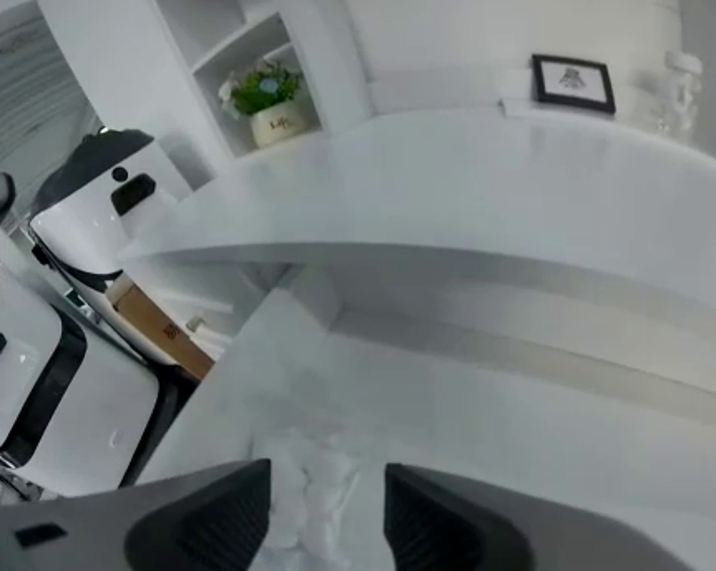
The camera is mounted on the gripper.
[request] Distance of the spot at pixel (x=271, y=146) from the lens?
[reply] 51.8 cm
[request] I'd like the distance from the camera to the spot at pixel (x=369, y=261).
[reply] 12.3 cm
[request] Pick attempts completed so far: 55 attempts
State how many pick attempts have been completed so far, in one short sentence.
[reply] So far, 55 pick attempts have been completed.
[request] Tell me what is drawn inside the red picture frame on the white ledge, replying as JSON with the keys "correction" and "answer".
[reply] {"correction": "The picture frame is black, not red.", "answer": "a small dark design on a white background"}
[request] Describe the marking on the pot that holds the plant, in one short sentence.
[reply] The pot has dark, script-like lettering on its front.
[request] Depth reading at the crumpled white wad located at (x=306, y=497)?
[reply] 12.9 cm
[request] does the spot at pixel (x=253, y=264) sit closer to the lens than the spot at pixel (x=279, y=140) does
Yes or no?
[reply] yes
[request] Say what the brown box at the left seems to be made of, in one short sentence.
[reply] It seems to be made of cardboard.
